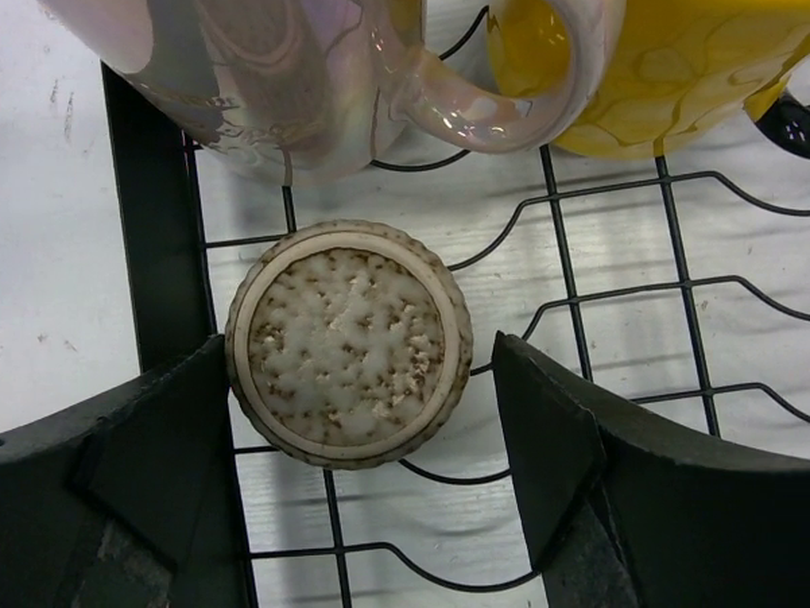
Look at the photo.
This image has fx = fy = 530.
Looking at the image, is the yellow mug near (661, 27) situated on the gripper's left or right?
right
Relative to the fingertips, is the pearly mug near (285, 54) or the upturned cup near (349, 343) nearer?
upturned cup
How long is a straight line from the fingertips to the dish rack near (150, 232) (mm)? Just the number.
71
